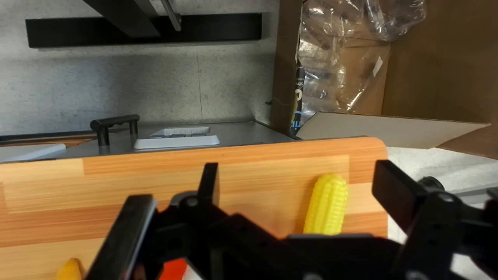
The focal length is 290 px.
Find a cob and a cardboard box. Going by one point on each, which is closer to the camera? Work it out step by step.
Cob: at (326, 203), depth: about 26.4 cm
Cardboard box: at (439, 58), depth: about 65.3 cm
Depths: 26.4 < 65.3
Answer: cob
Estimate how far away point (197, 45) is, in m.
0.773
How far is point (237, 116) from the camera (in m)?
0.804
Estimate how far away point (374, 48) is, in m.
0.847
